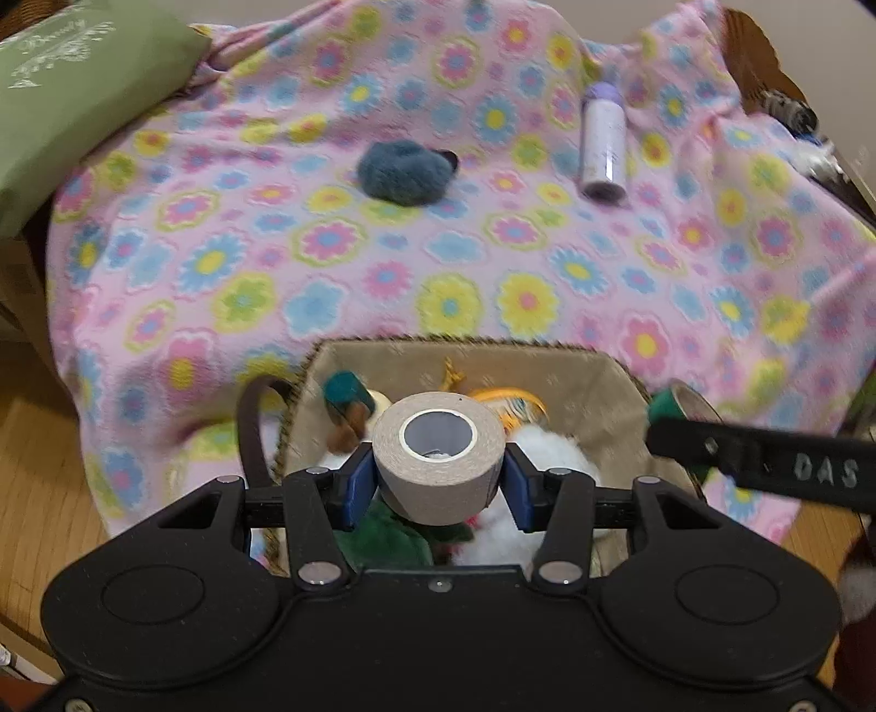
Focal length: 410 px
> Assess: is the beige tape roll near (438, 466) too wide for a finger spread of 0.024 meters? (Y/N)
Y
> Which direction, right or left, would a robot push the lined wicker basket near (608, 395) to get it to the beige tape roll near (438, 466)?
left
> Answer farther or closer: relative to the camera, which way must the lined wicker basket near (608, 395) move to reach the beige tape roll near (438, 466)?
closer
